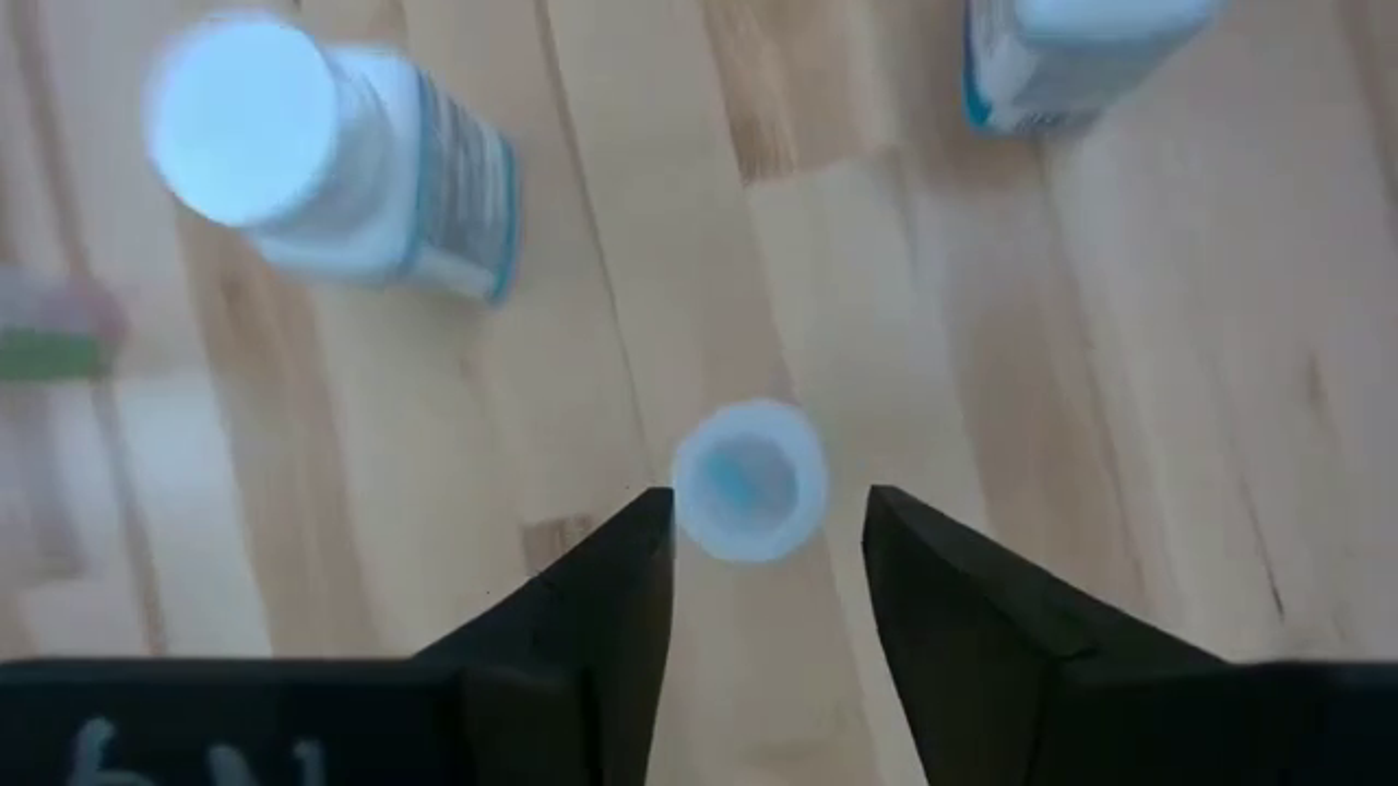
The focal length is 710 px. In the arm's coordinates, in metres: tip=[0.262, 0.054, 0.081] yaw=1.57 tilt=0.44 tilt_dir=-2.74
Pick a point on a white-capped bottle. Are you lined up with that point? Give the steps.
White-capped bottle: at (313, 145)
Spot straight below the gripper: (790, 497)
Error right in the image ≈ -0.083 m
Error up in the image ≈ 0.064 m
Image right, in the arm's axes = (cos(yaw), sin(yaw)) = (cos(1.57), sin(1.57)) = (0.001, 1.000)
Image up, in the arm's axes = (-sin(yaw), cos(yaw)) = (-1.000, 0.001)
Move = error right × image right + error up × image up = -0.083 × (0.001, 1.000) + 0.064 × (-1.000, 0.001) = (-0.064, -0.083) m
New position = tip + move = (0.262, 0.054) + (-0.064, -0.083) = (0.198, -0.029) m
Length of the move = √((-0.064)² + (-0.083)²) = 0.105 m
Lined up (within 0.02 m)? 0.105 ≥ 0.02, so no
